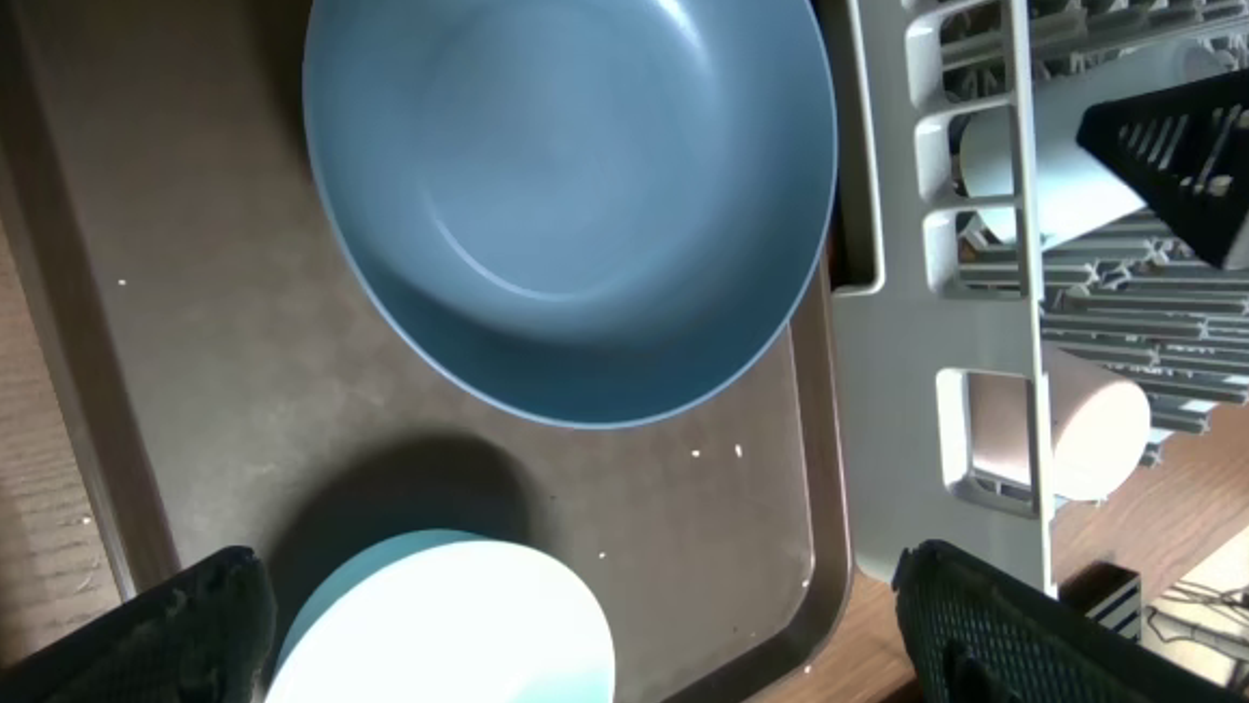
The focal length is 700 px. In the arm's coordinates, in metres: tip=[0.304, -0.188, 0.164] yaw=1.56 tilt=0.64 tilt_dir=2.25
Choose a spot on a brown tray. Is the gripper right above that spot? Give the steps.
Brown tray: pixel (264, 419)
Spot straight below the gripper: (331, 400)
Gap right in the image ≈ -0.022 m
Gap up in the image ≈ -0.004 m
Image right, in the arm's axes = (cos(yaw), sin(yaw)) = (cos(1.56), sin(1.56)) = (0.011, 1.000)
Image up, in the arm's axes = (-sin(yaw), cos(yaw)) = (-1.000, 0.011)
Move = gap right × image right + gap up × image up = -0.022 × (0.011, 1.000) + (-0.004) × (-1.000, 0.011) = (0.004, -0.022) m
New position = tip + move = (0.304, -0.188) + (0.004, -0.022) = (0.308, -0.210) m
Length of the move = √(0.004² + (-0.022)²) = 0.022 m
Lined up (within 0.02 m)? 0.022 ≥ 0.02, so no
